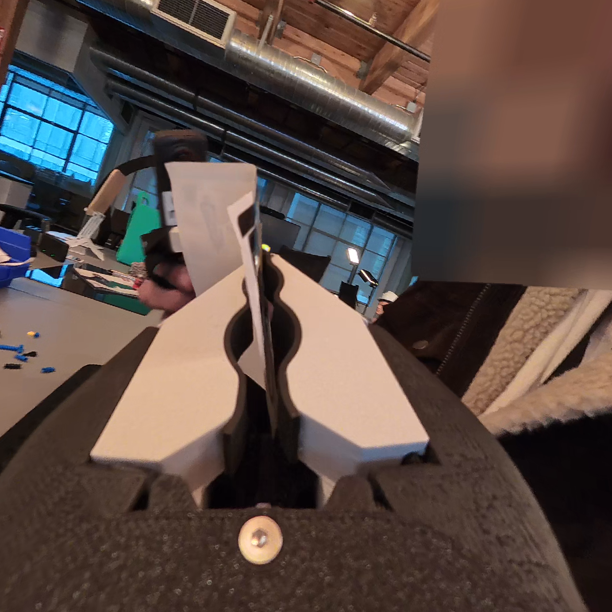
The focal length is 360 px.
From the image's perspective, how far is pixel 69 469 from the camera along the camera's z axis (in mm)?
59

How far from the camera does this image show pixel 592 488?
0.581 feet

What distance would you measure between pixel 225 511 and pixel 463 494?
0.128ft

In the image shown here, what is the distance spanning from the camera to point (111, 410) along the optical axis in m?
0.07

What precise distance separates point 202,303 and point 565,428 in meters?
0.19

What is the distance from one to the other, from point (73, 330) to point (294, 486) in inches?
18.56

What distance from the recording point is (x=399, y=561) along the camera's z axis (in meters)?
0.05

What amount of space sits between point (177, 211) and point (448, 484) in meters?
0.13

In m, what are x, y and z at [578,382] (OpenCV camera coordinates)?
(0.119, 0.033, 0.175)

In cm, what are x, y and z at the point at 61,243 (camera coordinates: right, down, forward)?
(-73.5, -18.7, 97.6)

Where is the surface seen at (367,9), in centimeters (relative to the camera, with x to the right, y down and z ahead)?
(52.5, -272.9, 324.1)

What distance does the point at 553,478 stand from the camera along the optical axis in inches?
7.37

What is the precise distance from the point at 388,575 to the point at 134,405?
5.3cm

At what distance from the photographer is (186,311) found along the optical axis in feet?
0.32

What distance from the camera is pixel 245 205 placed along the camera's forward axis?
0.11m

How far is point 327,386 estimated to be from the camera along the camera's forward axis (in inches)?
3.14

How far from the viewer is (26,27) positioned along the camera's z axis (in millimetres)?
4080
